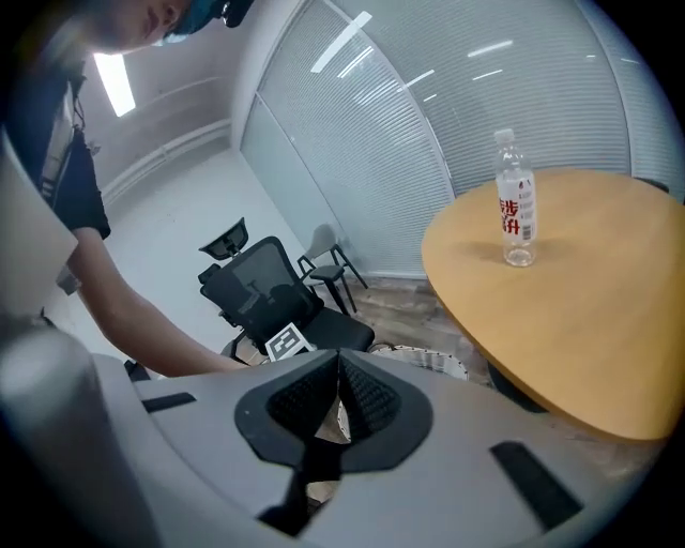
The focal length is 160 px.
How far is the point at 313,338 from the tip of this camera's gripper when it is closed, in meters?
0.801

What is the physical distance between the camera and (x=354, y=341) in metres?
0.651

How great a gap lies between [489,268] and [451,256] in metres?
0.097

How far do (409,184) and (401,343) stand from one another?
3.501 feet

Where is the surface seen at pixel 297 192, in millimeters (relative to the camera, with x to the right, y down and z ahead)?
(-523, -946, 1762)

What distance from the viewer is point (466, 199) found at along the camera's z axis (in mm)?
514

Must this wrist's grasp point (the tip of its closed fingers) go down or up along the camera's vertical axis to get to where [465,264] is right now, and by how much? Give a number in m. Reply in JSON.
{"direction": "up", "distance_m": 0.068}

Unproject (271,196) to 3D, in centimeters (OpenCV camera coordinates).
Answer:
(-105.9, -115.0, 221.2)

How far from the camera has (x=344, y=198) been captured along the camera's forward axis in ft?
4.603

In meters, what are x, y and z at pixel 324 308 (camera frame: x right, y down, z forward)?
(-0.105, 0.231, 1.006)

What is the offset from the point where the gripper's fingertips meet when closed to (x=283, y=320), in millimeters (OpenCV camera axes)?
(-340, 235, 806)

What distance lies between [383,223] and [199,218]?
2.469m

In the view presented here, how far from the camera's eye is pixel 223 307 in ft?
2.601

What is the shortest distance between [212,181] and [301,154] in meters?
1.637

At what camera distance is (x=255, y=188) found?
216.9 centimetres

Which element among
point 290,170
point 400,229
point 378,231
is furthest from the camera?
point 290,170

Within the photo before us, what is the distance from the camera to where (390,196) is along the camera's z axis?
1.107m

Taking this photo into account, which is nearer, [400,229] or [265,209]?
[400,229]

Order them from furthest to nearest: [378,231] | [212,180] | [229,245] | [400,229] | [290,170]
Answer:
[212,180] → [290,170] → [378,231] → [400,229] → [229,245]

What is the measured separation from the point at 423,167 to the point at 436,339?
1.070m

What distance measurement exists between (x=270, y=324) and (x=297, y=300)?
21.6 centimetres

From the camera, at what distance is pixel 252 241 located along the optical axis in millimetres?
2223

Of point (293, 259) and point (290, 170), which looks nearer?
point (290, 170)

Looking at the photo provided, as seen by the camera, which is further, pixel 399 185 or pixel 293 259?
pixel 293 259

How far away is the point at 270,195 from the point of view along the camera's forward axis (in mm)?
2212

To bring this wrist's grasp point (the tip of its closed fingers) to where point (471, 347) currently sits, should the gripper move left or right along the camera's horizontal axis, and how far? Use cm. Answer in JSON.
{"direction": "right", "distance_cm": 74.2}

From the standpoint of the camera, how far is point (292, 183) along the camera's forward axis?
1704mm
